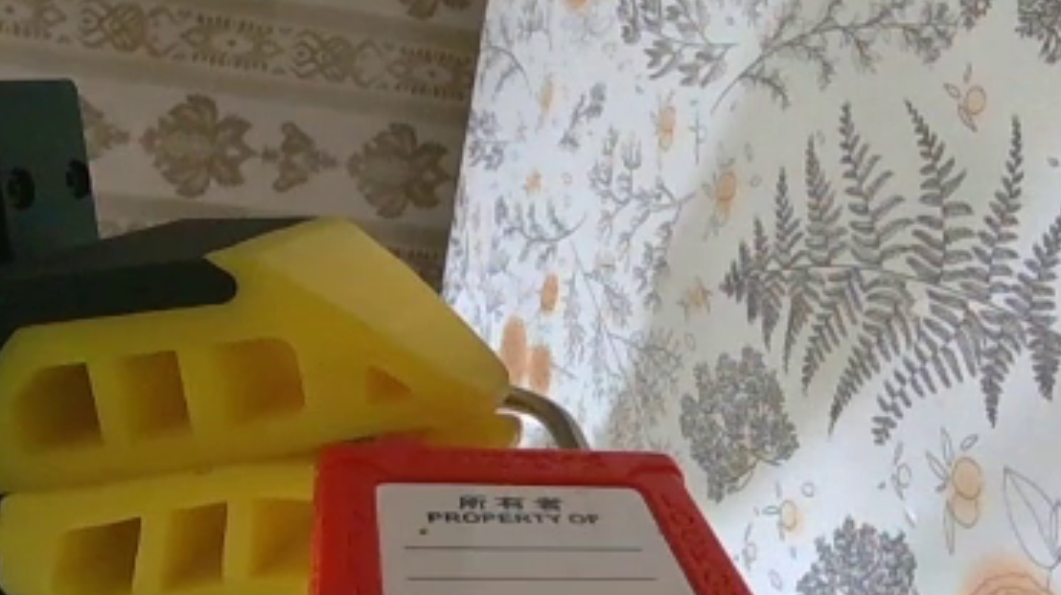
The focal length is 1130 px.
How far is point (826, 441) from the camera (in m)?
0.347
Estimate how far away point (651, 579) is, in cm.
9.2
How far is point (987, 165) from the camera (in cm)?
29.4
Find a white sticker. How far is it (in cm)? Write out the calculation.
Location: (504, 573)
Endpoints: (383, 574), (682, 574)
Size in the image = 682 − 383 = 299 px
Physical size ≈ 2.5 cm
Distance = focal length × physical size / size in the image = 1130 × 2.5 / 299 = 9.4 cm
